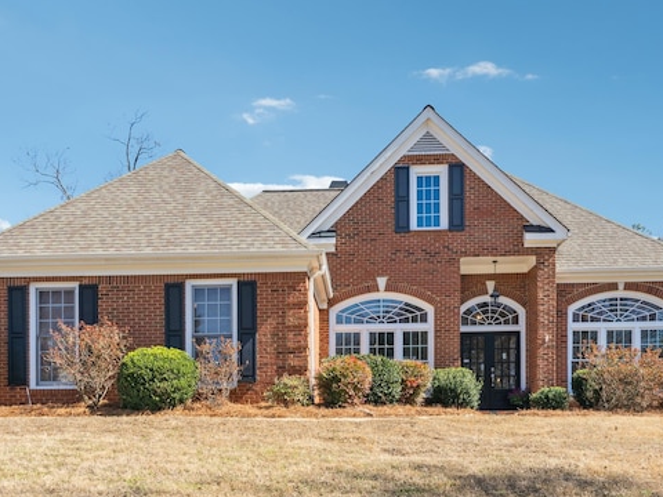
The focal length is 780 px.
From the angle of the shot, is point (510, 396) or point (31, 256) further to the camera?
point (510, 396)

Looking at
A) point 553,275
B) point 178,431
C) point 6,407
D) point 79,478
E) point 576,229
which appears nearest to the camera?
point 79,478

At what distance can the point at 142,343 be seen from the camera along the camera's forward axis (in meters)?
15.7

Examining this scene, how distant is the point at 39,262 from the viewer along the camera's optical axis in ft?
51.5

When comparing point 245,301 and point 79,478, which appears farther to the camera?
point 245,301

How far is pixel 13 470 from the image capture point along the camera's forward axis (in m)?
9.08

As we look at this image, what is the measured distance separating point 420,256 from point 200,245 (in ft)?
18.9

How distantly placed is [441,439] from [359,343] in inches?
327

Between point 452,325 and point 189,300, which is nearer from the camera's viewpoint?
point 189,300

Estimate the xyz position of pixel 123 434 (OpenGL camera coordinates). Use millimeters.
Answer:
(-3075, -2748, -11595)

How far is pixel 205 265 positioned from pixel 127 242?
173cm

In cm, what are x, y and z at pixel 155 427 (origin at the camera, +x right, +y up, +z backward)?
(-275, -280, -1226)

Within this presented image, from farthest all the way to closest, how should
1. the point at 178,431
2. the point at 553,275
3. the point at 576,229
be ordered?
the point at 576,229 > the point at 553,275 > the point at 178,431

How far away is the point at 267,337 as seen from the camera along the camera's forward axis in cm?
1554

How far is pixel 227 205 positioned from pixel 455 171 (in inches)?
218

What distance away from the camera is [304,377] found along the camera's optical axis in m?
15.5

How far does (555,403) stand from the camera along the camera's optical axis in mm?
17565

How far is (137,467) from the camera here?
922cm

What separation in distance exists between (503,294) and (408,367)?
17.0 feet

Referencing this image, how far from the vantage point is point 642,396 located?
16349 millimetres

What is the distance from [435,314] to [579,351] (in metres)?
4.44

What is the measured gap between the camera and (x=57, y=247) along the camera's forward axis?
15863mm

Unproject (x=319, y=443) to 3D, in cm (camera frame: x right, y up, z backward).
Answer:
(-16, -269, -1079)
